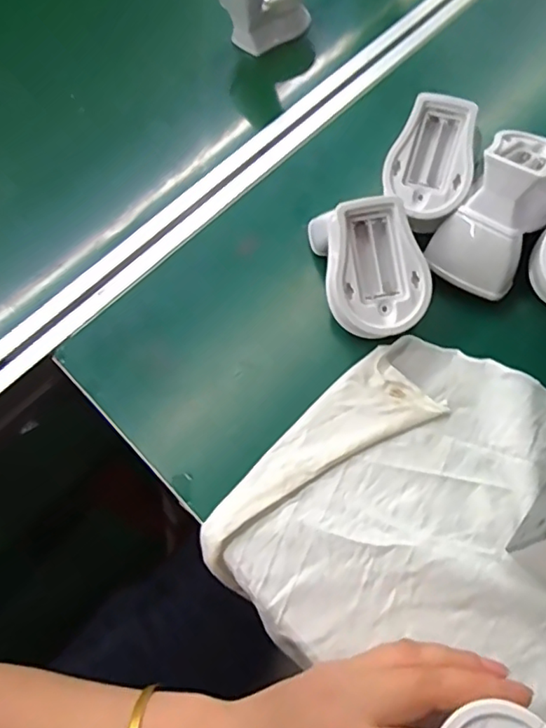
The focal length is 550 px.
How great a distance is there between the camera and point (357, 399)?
0.38m

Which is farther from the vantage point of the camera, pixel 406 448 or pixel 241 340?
pixel 241 340

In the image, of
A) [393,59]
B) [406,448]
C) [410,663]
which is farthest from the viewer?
[393,59]

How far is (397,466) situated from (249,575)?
11.4 cm

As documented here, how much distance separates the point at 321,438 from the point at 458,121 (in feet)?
0.81

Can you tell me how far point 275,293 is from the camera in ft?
1.90

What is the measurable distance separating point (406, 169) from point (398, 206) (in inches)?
2.42

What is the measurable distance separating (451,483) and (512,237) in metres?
0.17

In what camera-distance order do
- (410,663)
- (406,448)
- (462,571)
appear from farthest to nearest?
(406,448) > (462,571) > (410,663)

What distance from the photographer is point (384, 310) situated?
14.26 inches

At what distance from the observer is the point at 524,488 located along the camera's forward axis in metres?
0.35

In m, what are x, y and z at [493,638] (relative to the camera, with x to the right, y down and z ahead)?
(0.125, 0.153, 0.324)

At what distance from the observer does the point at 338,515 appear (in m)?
0.36

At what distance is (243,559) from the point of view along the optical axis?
1.169 ft

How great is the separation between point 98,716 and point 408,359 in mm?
279

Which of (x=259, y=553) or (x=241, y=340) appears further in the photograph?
(x=241, y=340)

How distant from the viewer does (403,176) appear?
0.39m

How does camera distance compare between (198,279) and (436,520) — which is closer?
(436,520)

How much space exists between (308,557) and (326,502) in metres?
0.03

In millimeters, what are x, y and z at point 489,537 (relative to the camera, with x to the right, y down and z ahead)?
(132, 105, 343)

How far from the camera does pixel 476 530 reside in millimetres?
346

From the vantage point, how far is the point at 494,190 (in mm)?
360

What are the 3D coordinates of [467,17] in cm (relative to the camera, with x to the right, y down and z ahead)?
(20.1, -35.8, 52.8)
